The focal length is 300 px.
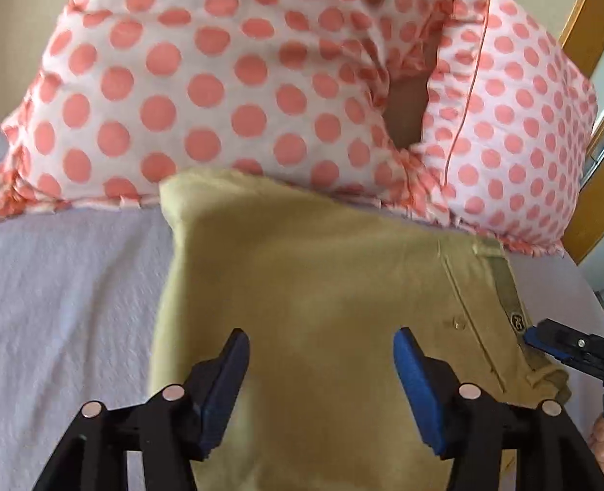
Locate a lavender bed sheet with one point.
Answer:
(43,313)

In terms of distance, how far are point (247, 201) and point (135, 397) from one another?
5.32 inches

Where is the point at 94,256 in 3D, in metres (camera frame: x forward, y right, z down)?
(0.169, -0.144, 0.005)

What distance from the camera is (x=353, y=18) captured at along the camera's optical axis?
0.751 feet

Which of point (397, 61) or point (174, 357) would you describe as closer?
point (174, 357)

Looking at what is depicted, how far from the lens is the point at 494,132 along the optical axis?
0.303m

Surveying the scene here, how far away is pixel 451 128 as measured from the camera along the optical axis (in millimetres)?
339

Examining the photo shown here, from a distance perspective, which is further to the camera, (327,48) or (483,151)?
(483,151)

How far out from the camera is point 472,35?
0.910 feet

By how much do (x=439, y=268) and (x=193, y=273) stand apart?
191mm

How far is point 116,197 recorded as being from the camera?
0.196 m

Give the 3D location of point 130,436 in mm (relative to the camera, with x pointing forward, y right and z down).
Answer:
(61, -50, 52)

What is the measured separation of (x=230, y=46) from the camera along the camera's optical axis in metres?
0.187

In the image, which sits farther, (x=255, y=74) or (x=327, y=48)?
(x=327, y=48)

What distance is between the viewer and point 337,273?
19.5cm

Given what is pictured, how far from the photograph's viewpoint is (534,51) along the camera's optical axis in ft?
0.793

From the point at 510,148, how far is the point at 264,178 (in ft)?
1.025

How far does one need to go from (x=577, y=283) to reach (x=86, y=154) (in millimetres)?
803
